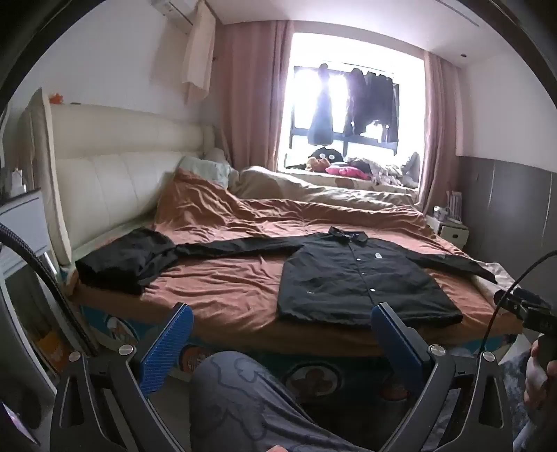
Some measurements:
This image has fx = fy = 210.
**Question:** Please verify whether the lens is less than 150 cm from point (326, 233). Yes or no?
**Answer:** yes

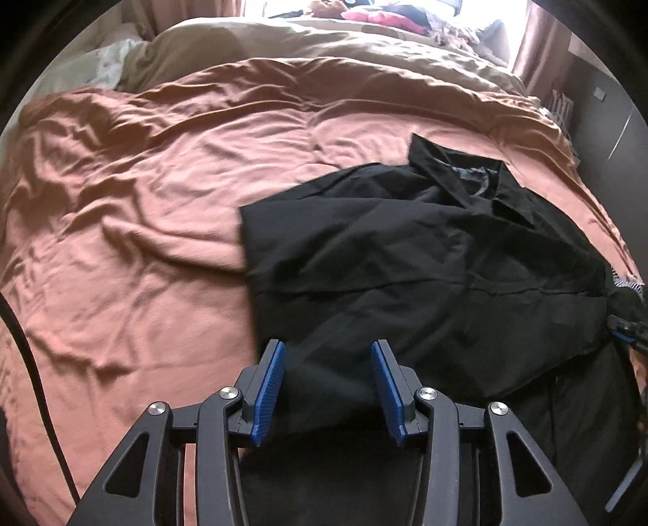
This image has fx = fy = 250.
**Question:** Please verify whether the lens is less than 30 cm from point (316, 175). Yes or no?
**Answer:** yes

